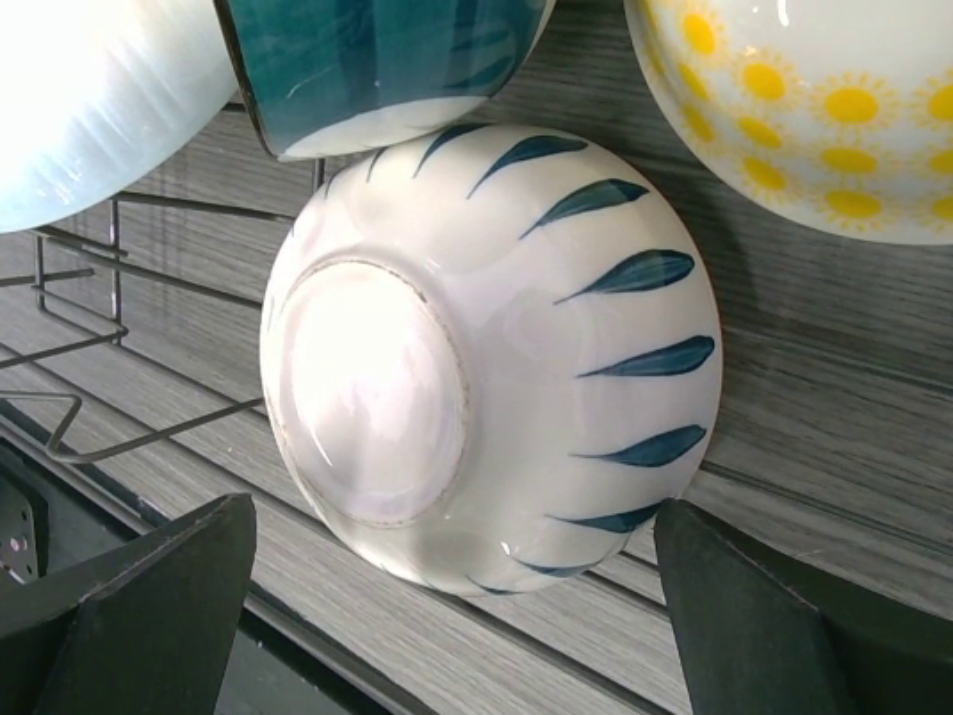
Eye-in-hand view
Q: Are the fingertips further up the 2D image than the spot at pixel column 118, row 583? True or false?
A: true
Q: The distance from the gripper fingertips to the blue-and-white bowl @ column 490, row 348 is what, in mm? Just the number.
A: 46
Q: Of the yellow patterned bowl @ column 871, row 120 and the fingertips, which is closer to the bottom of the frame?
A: the fingertips
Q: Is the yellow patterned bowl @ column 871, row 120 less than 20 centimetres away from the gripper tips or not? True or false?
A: true
